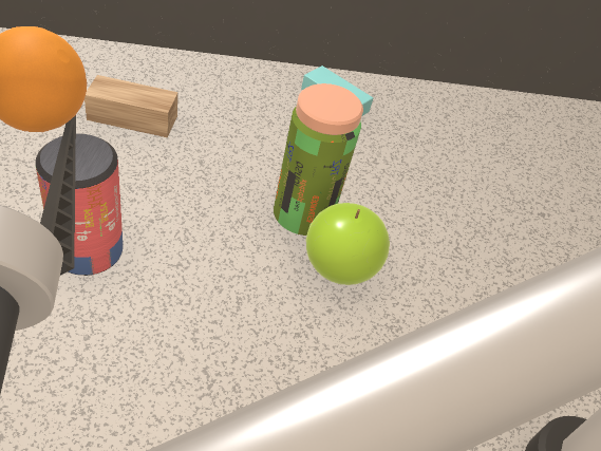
From the camera, how far is the can at x=90, y=201?
50.5 centimeters from the camera.
Determine the distance from the jar at x=317, y=154 to the can at x=90, y=201.
Just about 20.3 centimeters.
The surface at x=108, y=164 — depth?
It's roughly 50.7 centimeters from the lens.
From this vantage point, how far off is the block at x=131, y=106?
I'd say 69.7 centimeters.
Tell me which of the jar at x=317, y=154 and the surface at x=68, y=425 sits nearer to the lens.
Closer: the surface at x=68, y=425
